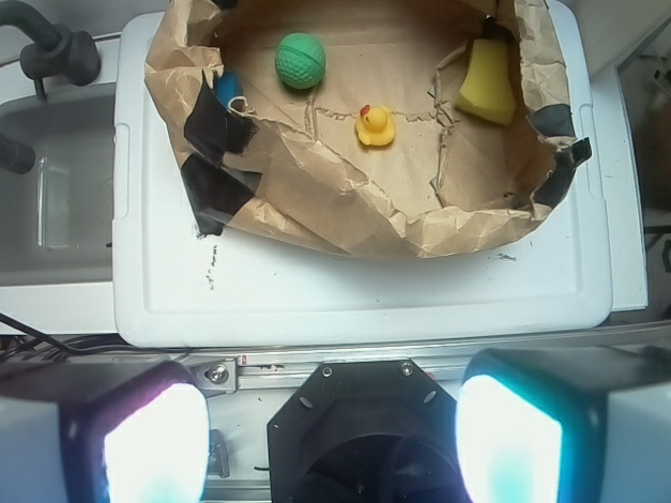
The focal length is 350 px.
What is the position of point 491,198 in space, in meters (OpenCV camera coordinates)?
(0.124, -0.042, 0.282)

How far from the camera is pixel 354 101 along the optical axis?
291 mm

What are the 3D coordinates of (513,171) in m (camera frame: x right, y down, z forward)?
(0.140, -0.063, 0.278)

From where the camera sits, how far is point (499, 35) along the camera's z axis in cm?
26.5

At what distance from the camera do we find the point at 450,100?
0.946ft

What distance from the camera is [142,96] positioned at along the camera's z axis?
289 mm

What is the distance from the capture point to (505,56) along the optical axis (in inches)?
10.40

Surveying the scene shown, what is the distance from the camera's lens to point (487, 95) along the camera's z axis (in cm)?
26.5

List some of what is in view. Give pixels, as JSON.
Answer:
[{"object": "white lid", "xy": [348, 285]}, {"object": "crumpled brown paper nest", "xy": [316, 200]}]

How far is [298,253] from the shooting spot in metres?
0.281

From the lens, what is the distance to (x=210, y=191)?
9.46 inches
